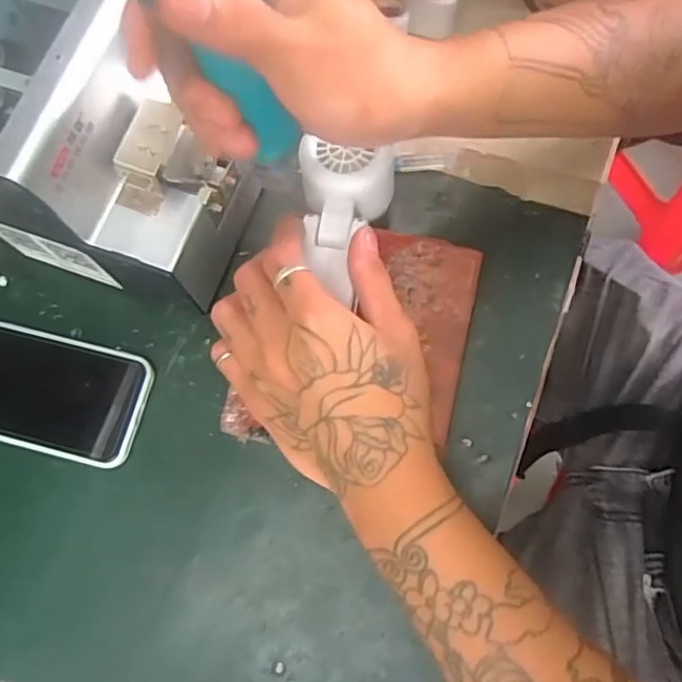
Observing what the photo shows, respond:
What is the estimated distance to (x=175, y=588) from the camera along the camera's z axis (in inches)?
14.75

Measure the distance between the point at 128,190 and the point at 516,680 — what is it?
0.33 m

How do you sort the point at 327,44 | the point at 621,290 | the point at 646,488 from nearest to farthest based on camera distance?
the point at 327,44 → the point at 646,488 → the point at 621,290

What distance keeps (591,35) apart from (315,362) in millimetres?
212

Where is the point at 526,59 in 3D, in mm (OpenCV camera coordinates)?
(88, -134, 296)

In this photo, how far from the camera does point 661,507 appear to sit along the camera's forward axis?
488 mm

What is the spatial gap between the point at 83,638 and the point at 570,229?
0.41 metres

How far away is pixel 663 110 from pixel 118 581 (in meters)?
0.42

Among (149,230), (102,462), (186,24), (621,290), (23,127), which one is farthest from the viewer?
(621,290)

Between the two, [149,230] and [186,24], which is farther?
[149,230]

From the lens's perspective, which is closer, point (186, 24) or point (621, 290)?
point (186, 24)

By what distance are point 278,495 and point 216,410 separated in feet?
0.23

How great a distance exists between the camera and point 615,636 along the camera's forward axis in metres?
0.47

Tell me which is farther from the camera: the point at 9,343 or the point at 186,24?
the point at 9,343

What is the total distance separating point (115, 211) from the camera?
36.0 cm

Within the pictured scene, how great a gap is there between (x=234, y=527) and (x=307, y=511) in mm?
46

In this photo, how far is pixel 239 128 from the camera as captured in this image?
270 mm

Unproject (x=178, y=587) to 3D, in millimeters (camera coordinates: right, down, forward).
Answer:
(-97, 148, 375)

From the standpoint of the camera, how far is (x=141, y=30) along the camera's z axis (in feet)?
0.78

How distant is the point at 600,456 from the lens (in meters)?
0.53

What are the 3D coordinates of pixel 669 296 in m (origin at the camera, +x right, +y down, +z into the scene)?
(0.286, -0.039, 0.538)

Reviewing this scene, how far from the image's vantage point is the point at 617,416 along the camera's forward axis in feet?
1.64

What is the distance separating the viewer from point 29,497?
0.40 m
